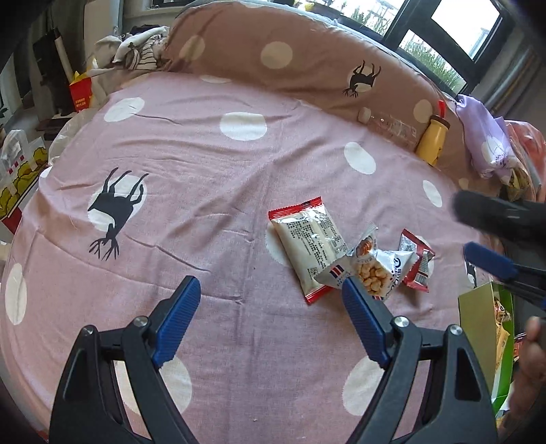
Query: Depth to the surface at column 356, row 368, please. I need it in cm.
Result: Approximately 16 centimeters.
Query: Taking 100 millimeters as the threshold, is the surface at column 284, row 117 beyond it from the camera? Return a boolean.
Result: true
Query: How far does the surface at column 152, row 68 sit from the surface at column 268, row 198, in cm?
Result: Looks like 43 centimeters.
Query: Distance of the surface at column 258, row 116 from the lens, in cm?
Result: It's 29 centimeters away.
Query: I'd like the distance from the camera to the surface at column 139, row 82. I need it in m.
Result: Maybe 0.28 meters.
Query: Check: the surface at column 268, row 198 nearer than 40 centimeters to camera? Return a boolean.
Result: true
